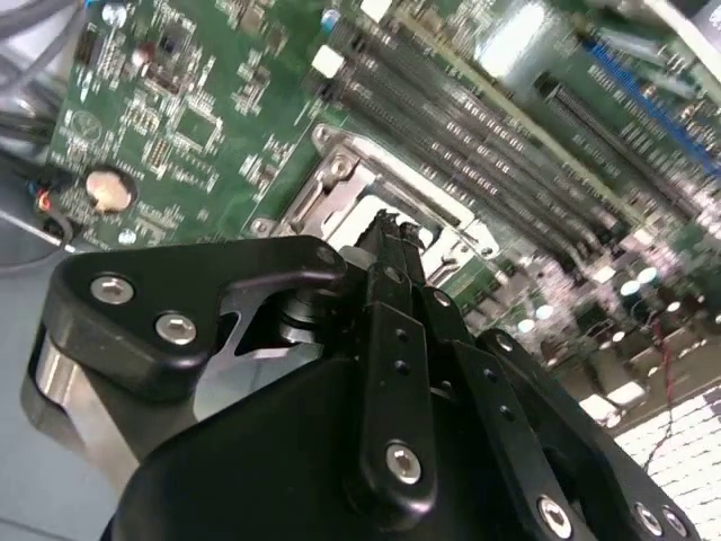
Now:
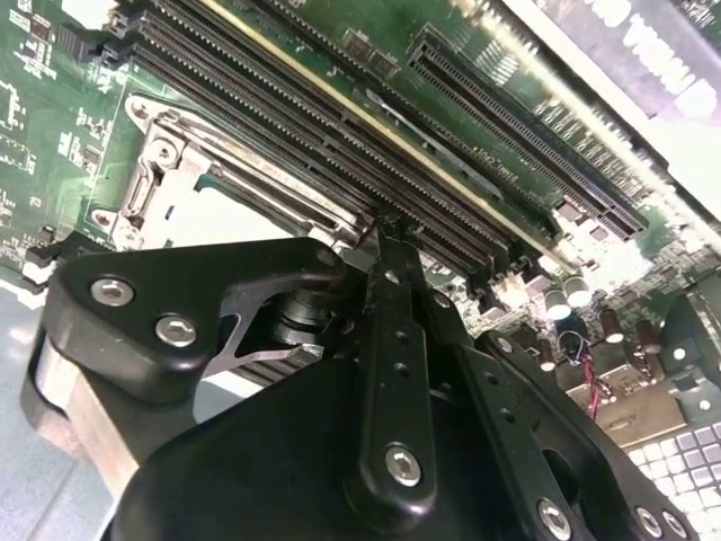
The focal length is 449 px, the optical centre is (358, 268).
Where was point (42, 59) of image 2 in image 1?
[253, 98]
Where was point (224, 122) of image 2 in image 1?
[391, 145]
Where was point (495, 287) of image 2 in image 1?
[586, 268]
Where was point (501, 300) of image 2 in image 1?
[591, 278]
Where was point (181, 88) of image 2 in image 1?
[364, 118]
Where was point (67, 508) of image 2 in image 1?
hidden
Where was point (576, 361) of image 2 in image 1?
[647, 326]
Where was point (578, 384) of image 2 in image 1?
[643, 349]
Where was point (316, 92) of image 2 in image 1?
[468, 120]
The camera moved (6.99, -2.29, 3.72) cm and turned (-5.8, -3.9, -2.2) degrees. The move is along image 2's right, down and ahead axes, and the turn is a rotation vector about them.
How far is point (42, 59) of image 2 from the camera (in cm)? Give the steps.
Match in image 1: (253, 98)
Lens distortion: small
Corrected for the turn = (253, 98) rotated by (5.8, 3.9, 2.2) degrees = (288, 43)
Disparity in x = 288 − 42 = 246 px
Pixels from centre = 288 − 358 = -70 px
Depth = (focal length × move right − pixels from centre × move ahead) / disparity = (449 × 6.99 − (-70) × 3.72) / 246 = (3138.51 − (-260.4)) / 246 = 3398.91 / 246 = 13.8 cm
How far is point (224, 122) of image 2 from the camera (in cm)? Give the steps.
Match in image 1: (391, 145)
Lens distortion: small
Corrected for the turn = (391, 145) rotated by (5.8, 3.9, 2.2) degrees = (429, 95)
Disparity in x = 429 − 224 = 205 px
Pixels from centre = 429 − 358 = 71 px
Depth = (focal length × move right − pixels from centre × move ahead) / disparity = (449 × 6.99 − 71 × 3.72) / 205 = (3138.51 − 264.12) / 205 = 2874.39 / 205 = 14.0 cm
